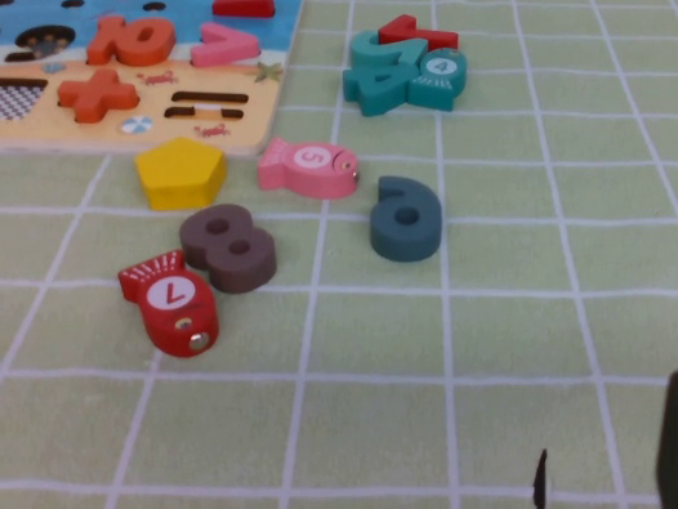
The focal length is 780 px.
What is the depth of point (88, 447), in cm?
28.4
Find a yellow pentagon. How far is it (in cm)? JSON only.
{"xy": [181, 172], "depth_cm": 37.6}
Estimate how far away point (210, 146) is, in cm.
40.3
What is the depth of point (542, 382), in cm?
31.7
